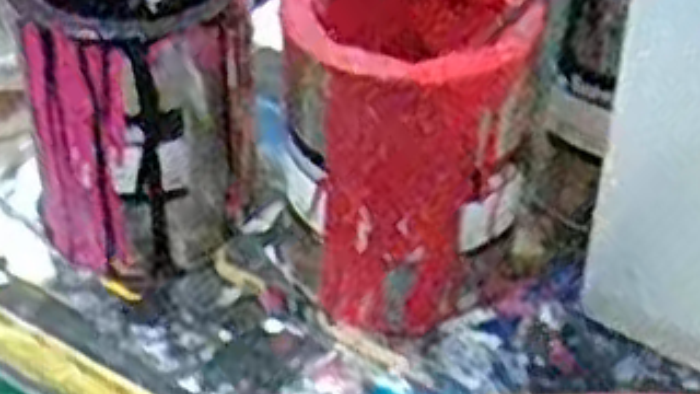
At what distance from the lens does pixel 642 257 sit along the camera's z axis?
22.83 inches

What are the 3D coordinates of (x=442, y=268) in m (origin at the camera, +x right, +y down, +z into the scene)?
(0.041, 0.031, 0.588)

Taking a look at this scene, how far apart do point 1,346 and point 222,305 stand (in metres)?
0.117

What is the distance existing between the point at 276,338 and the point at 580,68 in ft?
0.624

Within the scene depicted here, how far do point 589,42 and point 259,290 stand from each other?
19.5cm

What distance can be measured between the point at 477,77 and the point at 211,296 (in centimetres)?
18.7

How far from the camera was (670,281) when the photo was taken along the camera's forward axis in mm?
576

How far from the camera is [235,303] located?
2.113 feet

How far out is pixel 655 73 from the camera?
0.528 metres

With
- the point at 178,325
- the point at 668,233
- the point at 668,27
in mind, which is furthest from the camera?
the point at 178,325

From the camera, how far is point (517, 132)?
58.2cm

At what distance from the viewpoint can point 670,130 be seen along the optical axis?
1.766 ft

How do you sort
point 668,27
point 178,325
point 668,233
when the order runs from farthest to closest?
1. point 178,325
2. point 668,233
3. point 668,27

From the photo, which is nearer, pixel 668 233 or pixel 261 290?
pixel 668 233

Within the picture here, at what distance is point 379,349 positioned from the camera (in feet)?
2.029

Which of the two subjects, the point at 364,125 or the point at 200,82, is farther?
the point at 200,82

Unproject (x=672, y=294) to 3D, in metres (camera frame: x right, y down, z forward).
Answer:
(0.140, 0.042, 0.579)

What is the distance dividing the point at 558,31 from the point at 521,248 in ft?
0.354

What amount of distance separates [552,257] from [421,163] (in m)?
0.130

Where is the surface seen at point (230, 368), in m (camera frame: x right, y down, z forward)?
(-0.055, 0.079, 0.621)

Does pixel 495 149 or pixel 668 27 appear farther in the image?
pixel 495 149

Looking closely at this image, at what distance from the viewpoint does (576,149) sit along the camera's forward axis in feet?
2.098

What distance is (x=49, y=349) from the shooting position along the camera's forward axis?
563 mm
